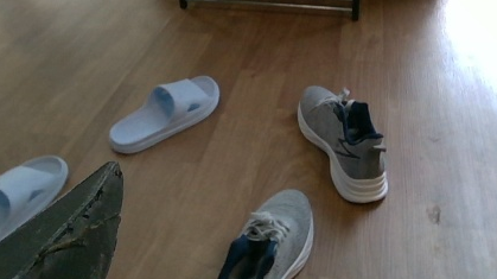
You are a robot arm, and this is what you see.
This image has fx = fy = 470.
Estimate the physical length of the slipper located at (178, 105) from the picture.
A) 49 cm
B) 22 cm
=> B
depth check: the shoe located at (271, 251) vs the slipper located at (178, 105), which is farther
A) the shoe
B) the slipper
=> B
